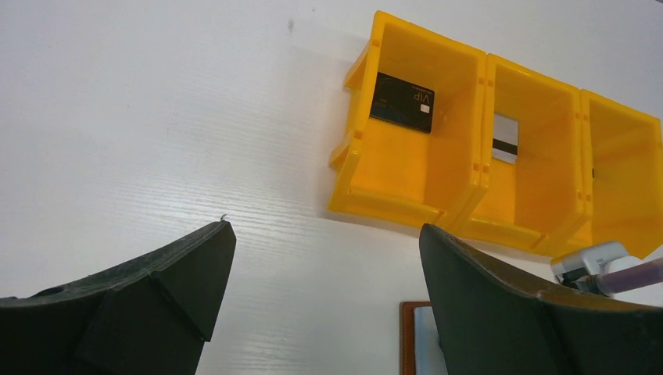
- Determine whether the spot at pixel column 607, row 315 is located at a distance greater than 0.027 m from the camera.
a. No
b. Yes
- b. Yes
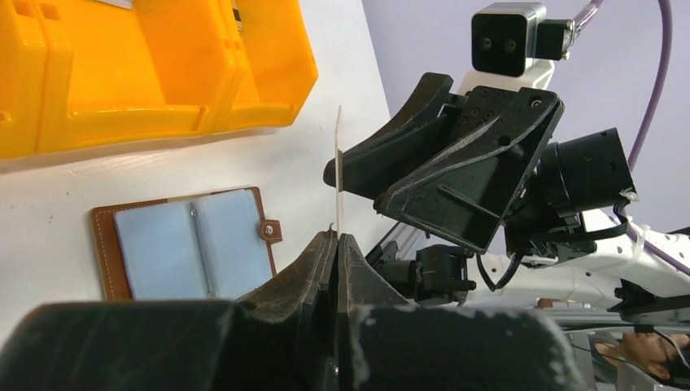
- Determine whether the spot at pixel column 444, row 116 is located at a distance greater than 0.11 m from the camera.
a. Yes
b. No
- a. Yes
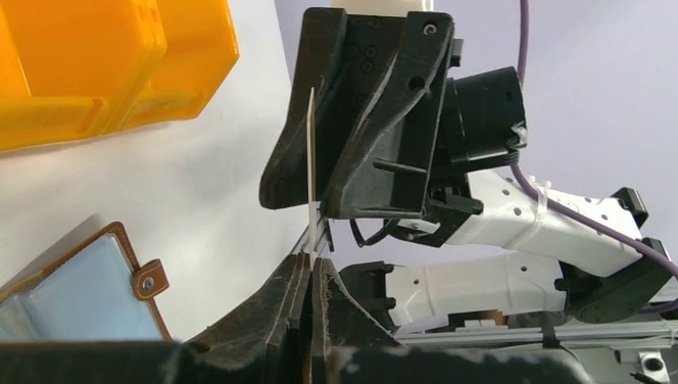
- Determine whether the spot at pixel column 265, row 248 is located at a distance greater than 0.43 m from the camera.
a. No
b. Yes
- b. Yes
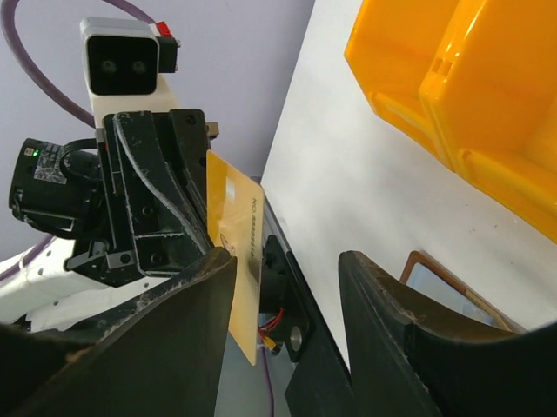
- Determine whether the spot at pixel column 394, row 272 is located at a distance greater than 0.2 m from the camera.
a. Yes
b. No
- a. Yes
